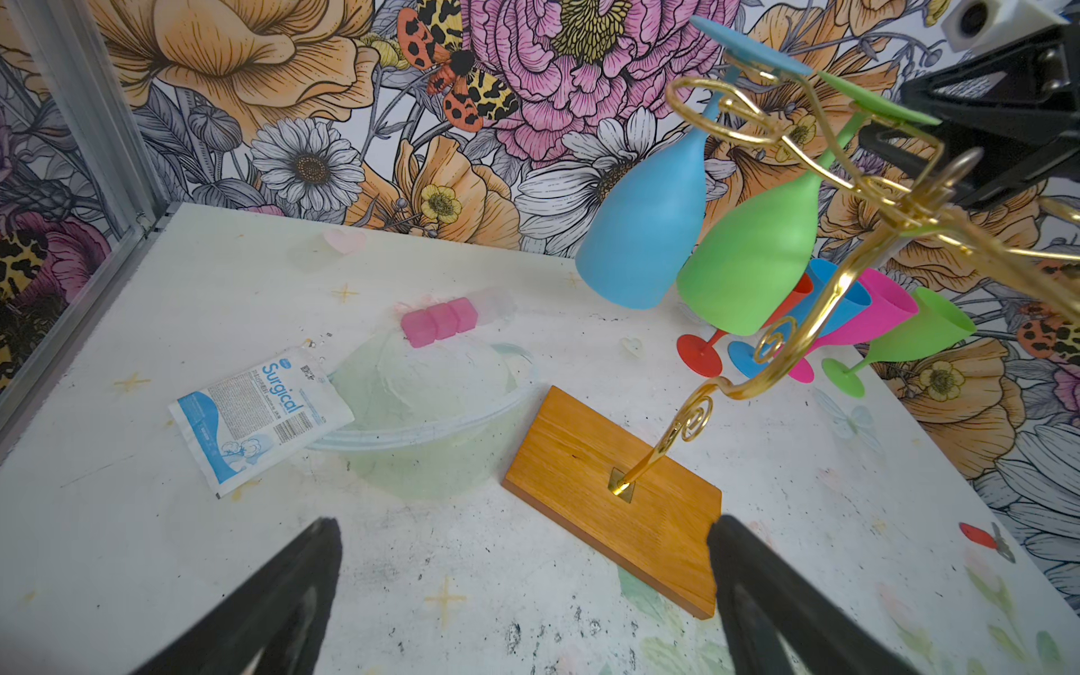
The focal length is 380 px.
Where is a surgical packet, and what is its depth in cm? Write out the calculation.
Pixel: (271, 409)
Endpoints: (237, 373), (285, 457)
Size in the image = √((285 − 237)² + (457 − 373)²) = 97 px
Actual size ≈ 9.1 cm
Depth = focal length × actual size / size in the image = 380 × 9.1 / 97 = 35.6 cm
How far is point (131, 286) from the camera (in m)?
0.385
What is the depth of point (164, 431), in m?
0.314
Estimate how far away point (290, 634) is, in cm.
7.8
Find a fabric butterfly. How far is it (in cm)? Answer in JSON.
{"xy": [478, 99], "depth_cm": 46.8}
